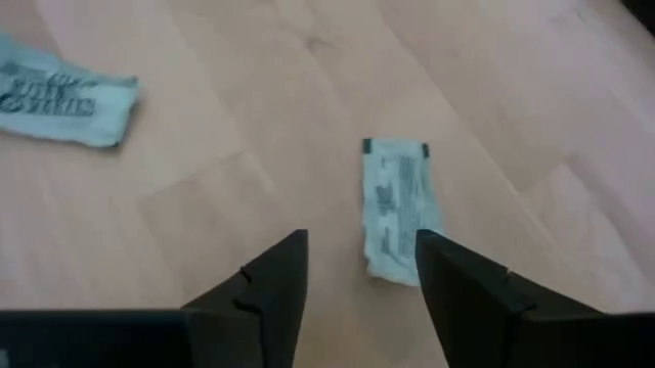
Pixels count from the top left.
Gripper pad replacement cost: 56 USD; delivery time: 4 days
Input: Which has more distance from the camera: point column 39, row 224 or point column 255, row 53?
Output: point column 255, row 53
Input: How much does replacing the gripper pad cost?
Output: 56 USD
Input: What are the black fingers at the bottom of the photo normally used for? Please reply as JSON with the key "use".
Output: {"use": "gripping and picking up objects"}
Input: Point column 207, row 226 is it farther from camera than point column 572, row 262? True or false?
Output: false
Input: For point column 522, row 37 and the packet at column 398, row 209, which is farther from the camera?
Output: point column 522, row 37
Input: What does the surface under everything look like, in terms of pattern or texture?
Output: It is a pale wooden surface with visible plank seams and a soft grain.
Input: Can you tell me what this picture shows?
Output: Two small whitish packets with dark printing lie on a light wooden surface, with a pair of black gripper fingers reaching in from the bottom.
